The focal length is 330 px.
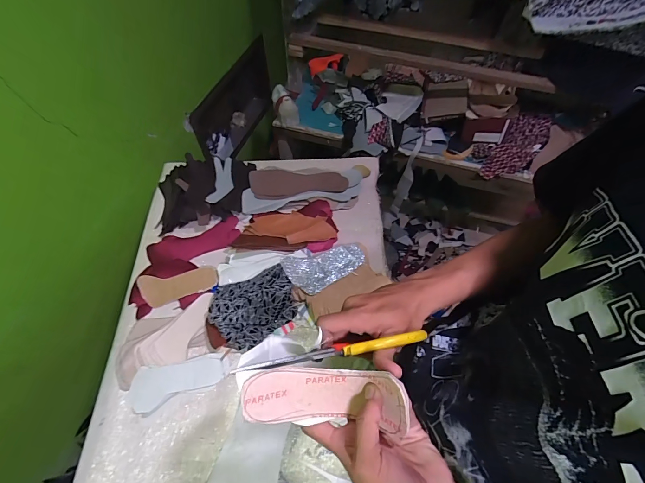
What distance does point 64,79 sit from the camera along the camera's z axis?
107.7cm

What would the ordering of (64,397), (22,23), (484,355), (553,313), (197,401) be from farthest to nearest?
(64,397) → (22,23) → (197,401) → (484,355) → (553,313)

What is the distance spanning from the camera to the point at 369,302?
36.9 centimetres

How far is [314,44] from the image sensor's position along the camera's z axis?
1059 millimetres

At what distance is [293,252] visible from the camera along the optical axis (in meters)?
0.770

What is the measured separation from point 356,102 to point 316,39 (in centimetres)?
25.3

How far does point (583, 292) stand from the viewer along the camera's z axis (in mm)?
232

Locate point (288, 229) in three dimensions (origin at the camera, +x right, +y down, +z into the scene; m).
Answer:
(-0.083, -0.030, 0.820)

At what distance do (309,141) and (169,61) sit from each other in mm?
844

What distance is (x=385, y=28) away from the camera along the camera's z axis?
1.107 m

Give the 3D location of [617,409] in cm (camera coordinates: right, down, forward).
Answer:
(17.6, 10.0, 19.8)

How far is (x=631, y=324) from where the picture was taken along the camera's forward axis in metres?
0.198

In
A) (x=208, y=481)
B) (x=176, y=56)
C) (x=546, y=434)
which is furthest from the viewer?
(x=176, y=56)

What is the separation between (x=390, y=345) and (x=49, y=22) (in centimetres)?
132.1

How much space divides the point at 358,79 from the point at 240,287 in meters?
0.965

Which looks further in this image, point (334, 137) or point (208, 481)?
point (334, 137)

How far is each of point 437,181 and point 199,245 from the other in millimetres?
1229

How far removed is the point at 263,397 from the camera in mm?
305

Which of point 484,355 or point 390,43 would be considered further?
point 390,43

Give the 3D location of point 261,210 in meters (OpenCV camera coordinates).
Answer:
(-0.158, -0.080, 0.851)

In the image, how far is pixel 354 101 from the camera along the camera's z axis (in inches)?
47.42

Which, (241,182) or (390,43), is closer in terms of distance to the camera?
(241,182)

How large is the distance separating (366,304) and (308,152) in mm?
1081
